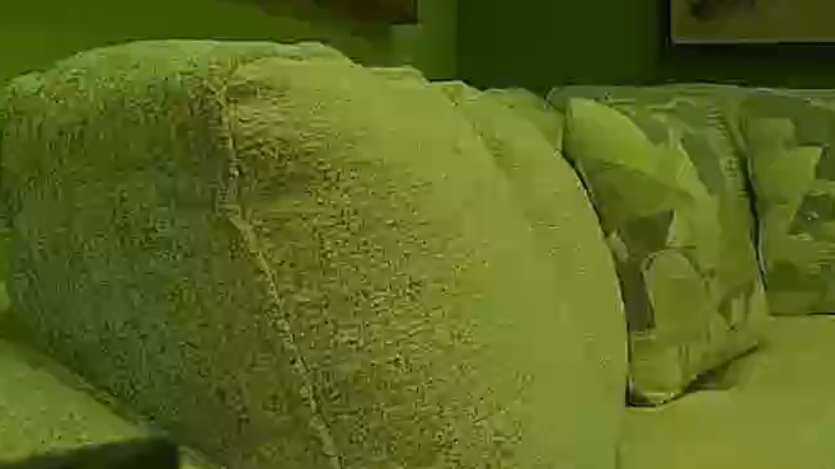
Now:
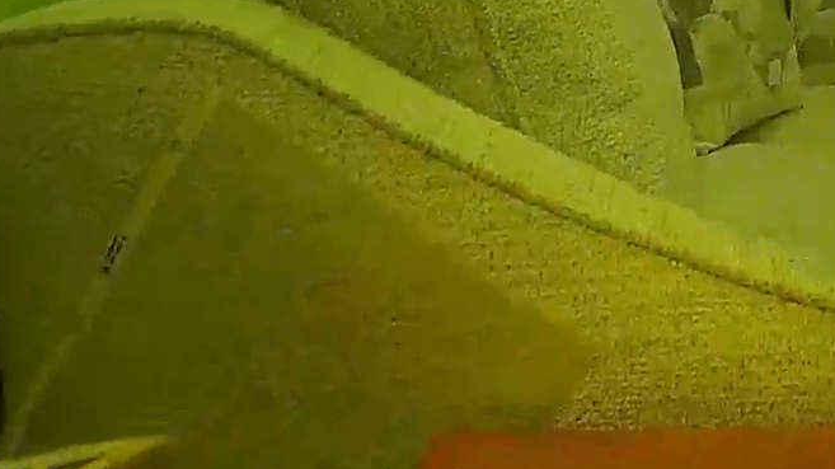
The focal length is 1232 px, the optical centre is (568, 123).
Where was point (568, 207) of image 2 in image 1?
out of view
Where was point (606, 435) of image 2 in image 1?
out of view
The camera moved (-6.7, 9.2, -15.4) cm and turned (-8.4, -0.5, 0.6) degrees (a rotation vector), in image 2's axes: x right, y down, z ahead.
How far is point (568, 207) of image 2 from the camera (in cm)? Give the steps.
Match in image 1: out of view, so can't triangulate
Depth ≈ 61.8 cm
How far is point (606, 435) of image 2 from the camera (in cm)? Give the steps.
Match in image 1: out of view, so can't triangulate
Depth ≈ 58.1 cm
